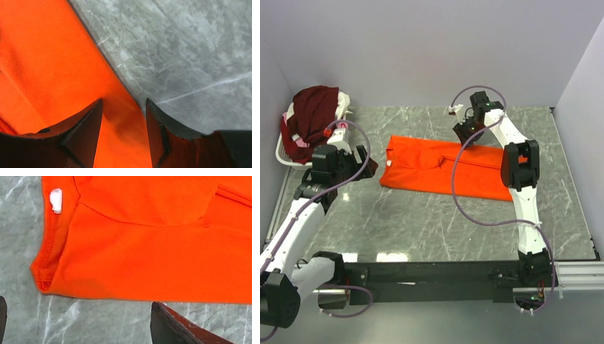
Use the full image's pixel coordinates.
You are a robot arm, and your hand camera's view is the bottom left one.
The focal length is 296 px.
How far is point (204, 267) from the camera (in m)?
0.388
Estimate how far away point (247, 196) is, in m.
0.435
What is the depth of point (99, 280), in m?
0.320
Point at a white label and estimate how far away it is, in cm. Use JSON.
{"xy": [56, 201], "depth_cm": 32.3}
